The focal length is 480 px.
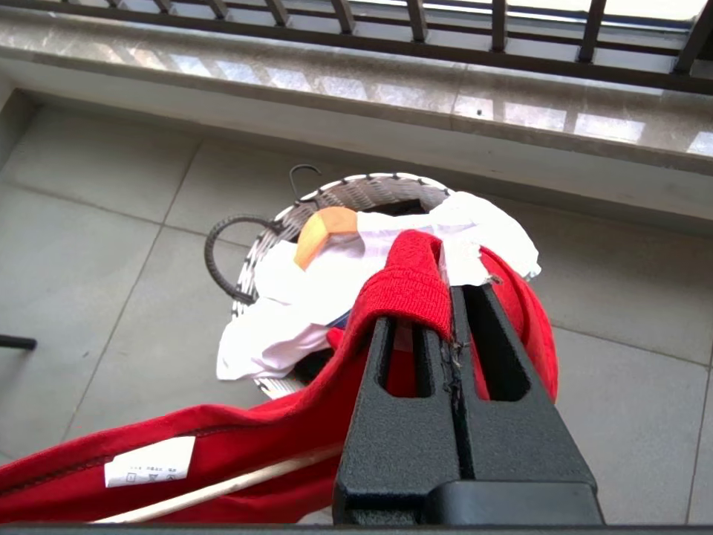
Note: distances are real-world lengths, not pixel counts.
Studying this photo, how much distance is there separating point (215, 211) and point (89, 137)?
1.621 feet

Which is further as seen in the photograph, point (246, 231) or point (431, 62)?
point (246, 231)

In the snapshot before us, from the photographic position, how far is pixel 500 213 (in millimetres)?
609

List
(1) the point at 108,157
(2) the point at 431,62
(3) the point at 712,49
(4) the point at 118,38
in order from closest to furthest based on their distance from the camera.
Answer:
(3) the point at 712,49, (2) the point at 431,62, (4) the point at 118,38, (1) the point at 108,157

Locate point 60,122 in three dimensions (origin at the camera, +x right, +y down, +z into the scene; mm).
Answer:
(-841, -414, 1435)

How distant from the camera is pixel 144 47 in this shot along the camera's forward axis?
1.022 metres

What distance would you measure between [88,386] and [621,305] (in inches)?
45.42

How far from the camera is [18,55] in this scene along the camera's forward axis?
1152 millimetres

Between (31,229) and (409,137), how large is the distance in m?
1.058

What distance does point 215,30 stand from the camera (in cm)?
93.1

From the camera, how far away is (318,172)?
113.0cm

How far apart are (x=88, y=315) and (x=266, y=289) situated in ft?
2.333

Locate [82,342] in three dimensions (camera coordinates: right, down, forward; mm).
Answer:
(-641, 177, 1176)

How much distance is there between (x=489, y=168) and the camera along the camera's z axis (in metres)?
0.906

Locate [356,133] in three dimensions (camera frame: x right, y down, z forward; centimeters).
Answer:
(0.3, -26.6, 96.0)

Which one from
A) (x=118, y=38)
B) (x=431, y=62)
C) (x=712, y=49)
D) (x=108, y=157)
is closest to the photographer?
(x=712, y=49)

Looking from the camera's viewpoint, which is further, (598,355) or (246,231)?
(246,231)

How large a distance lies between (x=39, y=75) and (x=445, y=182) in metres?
1.044

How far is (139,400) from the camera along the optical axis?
108.8cm

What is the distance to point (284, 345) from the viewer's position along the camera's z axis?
0.668 metres

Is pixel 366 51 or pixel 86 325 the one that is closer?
pixel 366 51

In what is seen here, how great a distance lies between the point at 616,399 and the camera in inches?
32.50

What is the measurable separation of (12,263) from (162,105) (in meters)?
0.589
